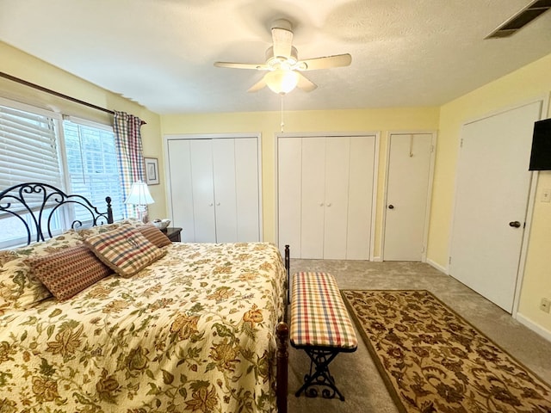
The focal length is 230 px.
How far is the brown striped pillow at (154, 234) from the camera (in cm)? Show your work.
Edge pixels: (142, 225), (166, 246)
Actual size ≈ 33.4 cm
Size in pixels = √((166 - 142)² + (246 - 225)²) = 32 px
Distance from the camera = focal length · actual size / size in pixels = 230 · 33.4 / 32 = 240.1 cm
